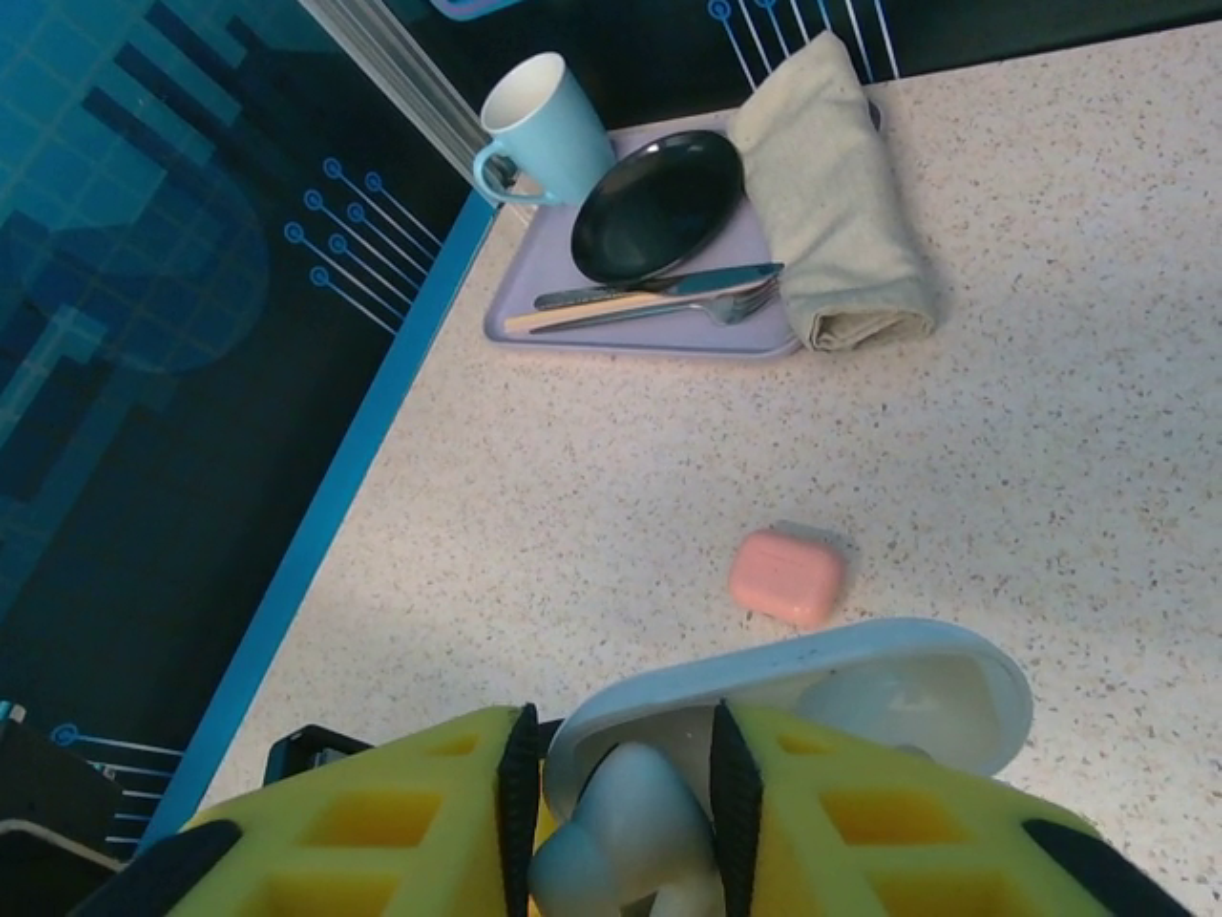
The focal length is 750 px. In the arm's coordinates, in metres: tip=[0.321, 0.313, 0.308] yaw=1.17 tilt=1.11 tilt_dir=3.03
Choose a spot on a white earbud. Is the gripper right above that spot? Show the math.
White earbud: at (608, 851)
Where the gripper would land: (645, 751)
Offset right in the image ≈ -0.005 m
Offset up in the image ≈ -0.012 m
Image right, in the arm's axes = (cos(yaw), sin(yaw)) = (cos(1.17), sin(1.17)) = (0.390, 0.921)
Image up, in the arm's axes = (-sin(yaw), cos(yaw)) = (-0.921, 0.390)
Move = offset right · image right + offset up · image up = -0.005 · (0.390, 0.921) + (-0.012) · (-0.921, 0.390) = (0.009, -0.009) m
New position = tip + move = (0.321, 0.313) + (0.009, -0.009) = (0.330, 0.304) m
Length of the move = √(0.009² + (-0.009)²) = 0.013 m
Lined up (within 0.02 m)? 0.013 < 0.02, so yes
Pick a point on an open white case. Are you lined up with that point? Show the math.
Open white case: at (841, 688)
Where the gripper would land: (645, 751)
Offset right in the image ≈ 0.020 m
Offset up in the image ≈ 0.011 m
Image right, in the arm's axes = (cos(yaw), sin(yaw)) = (cos(1.17), sin(1.17)) = (0.390, 0.921)
Image up, in the arm's axes = (-sin(yaw), cos(yaw)) = (-0.921, 0.390)
Move = offset right · image right + offset up · image up = 0.020 · (0.390, 0.921) + 0.011 · (-0.921, 0.390) = (-0.002, 0.023) m
New position = tip + move = (0.321, 0.313) + (-0.002, 0.023) = (0.319, 0.336) m
Length of the move = √((-0.002)² + 0.023²) = 0.023 m
Lined up (within 0.02 m)? 0.023 ≥ 0.02, so no
